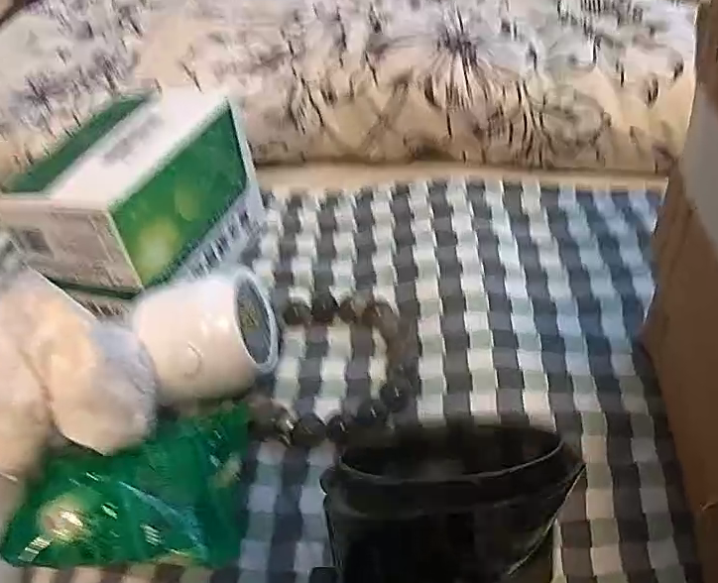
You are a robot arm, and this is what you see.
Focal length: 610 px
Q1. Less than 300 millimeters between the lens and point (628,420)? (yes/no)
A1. Yes.

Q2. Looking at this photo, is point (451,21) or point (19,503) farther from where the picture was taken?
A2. point (451,21)

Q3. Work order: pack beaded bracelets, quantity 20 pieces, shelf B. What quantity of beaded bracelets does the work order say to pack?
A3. The work order says to pack 20 pieces.

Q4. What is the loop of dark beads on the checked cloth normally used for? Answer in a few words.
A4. Wearing as jewellery

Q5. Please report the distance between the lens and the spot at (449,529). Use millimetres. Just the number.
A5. 104

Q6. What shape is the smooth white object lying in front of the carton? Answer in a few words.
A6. A short cylinder

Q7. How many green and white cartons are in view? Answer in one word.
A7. One

